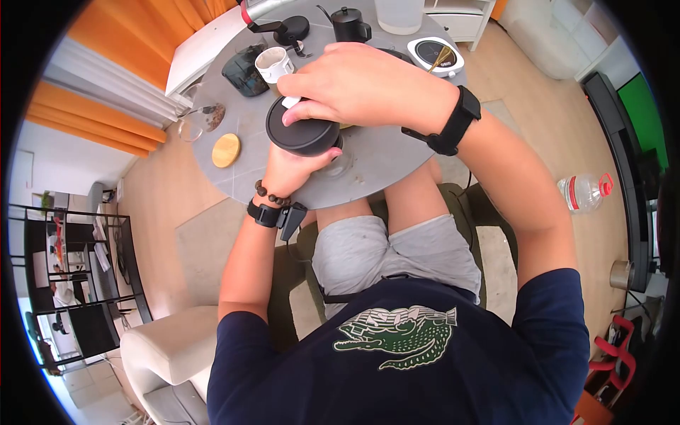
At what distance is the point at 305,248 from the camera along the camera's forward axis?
0.678 m

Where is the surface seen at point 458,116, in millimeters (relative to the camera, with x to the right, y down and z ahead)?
(104, -96, 159)

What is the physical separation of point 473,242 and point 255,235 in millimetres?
613

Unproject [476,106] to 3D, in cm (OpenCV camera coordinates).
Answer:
(12.4, -10.8, 15.2)

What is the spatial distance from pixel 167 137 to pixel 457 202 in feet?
7.227

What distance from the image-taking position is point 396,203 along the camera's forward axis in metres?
0.542

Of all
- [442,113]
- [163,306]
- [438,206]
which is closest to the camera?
[442,113]

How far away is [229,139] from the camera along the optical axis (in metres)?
0.434

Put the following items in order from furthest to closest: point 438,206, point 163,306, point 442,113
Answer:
point 163,306 → point 438,206 → point 442,113

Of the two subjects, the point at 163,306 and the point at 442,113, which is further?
the point at 163,306

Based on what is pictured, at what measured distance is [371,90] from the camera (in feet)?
0.544

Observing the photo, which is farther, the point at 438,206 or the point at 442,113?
the point at 438,206

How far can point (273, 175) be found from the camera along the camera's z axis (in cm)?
32.0

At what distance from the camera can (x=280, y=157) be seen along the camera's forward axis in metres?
0.306

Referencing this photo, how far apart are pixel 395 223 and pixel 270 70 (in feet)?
1.518

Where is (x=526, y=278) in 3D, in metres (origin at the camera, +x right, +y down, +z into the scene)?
(0.229, 0.069, 0.192)

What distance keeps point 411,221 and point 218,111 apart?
0.586 m

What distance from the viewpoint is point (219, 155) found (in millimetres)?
444

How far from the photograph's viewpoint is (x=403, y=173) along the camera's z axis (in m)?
0.398

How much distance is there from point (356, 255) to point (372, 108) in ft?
1.284

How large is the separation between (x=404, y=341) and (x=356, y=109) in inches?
11.37

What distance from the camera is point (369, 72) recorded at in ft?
0.531
